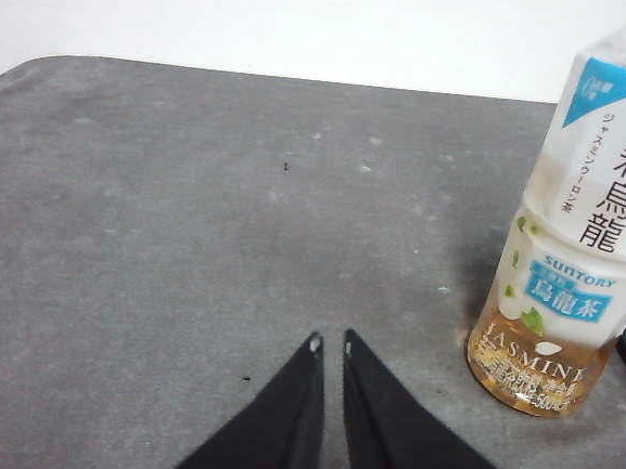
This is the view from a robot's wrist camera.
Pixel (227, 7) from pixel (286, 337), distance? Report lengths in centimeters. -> The distance is about 50.3 cm.
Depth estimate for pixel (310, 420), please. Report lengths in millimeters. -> Maybe 97 mm.
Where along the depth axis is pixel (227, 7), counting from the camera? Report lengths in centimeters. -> The camera is 63.6 cm from pixel (227, 7).
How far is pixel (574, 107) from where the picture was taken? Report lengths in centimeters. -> Looks like 19.0 cm.
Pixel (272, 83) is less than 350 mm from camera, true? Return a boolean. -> false
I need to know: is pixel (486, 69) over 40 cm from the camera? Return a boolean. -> true
